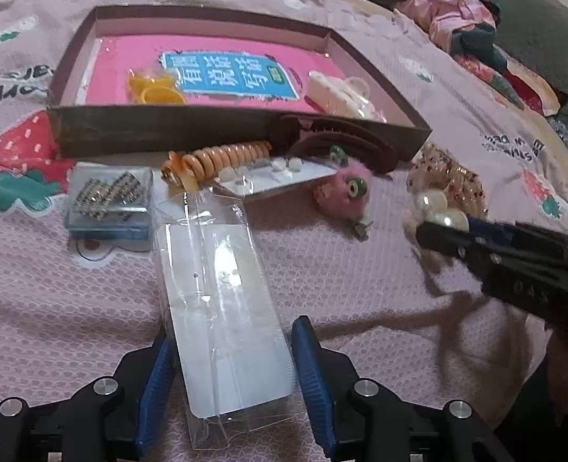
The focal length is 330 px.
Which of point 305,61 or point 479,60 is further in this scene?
point 479,60

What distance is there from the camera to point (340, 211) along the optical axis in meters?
0.195

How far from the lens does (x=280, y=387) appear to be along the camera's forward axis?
0.320 ft

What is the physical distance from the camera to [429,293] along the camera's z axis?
7.60 inches

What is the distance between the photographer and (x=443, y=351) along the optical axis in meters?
0.177

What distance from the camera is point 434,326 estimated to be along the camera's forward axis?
0.182 metres

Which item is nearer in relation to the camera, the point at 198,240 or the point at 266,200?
the point at 198,240

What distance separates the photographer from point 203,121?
0.187 metres

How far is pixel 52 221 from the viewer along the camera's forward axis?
0.136 m

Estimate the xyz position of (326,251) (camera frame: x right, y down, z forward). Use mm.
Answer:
(24, 12, 185)

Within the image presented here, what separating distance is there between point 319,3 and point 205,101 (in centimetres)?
51.2

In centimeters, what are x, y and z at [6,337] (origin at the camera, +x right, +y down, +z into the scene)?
(-11.9, 4.6, 9.7)

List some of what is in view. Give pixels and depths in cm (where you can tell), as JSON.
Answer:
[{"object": "tray", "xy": [235, 135], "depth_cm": 20.4}, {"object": "clear packet", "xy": [221, 301]}]

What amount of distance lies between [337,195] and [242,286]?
9.7cm

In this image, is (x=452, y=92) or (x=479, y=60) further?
(x=479, y=60)

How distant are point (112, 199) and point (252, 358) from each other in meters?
0.099

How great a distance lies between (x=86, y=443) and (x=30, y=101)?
0.846ft

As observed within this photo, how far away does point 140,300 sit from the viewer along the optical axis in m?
0.132
